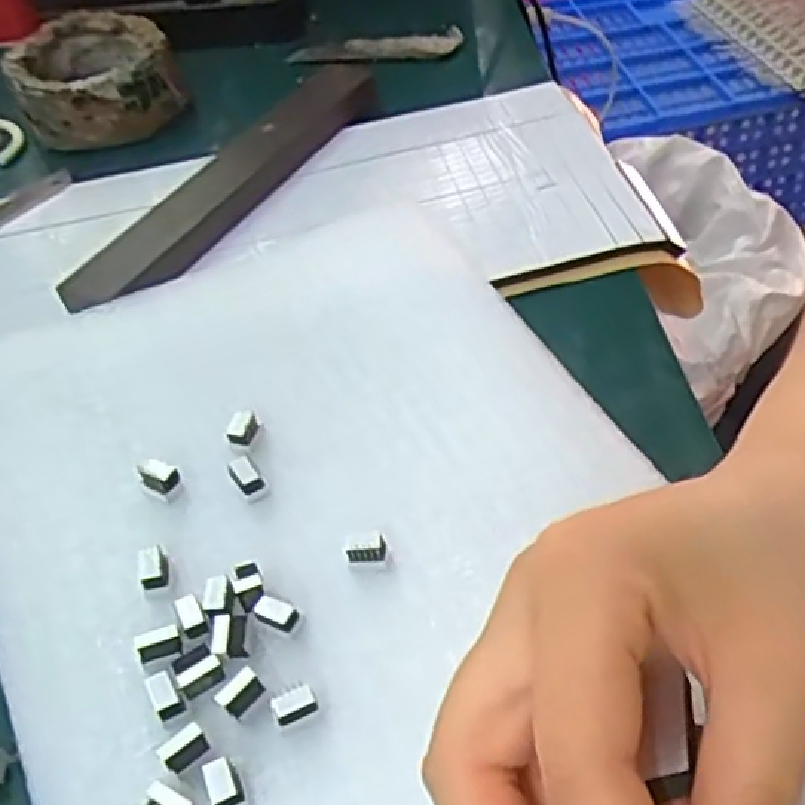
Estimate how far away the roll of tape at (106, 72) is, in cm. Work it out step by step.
Endpoints: (5, 80), (184, 82)
Physical size ≈ 10.0 cm
Size in the image = √((184 - 5)² + (82 - 80)²) = 179 px
Focal length ≈ 890 px
Distance from the camera = focal length × physical size / size in the image = 890 × 10.0 / 179 = 49.7 cm
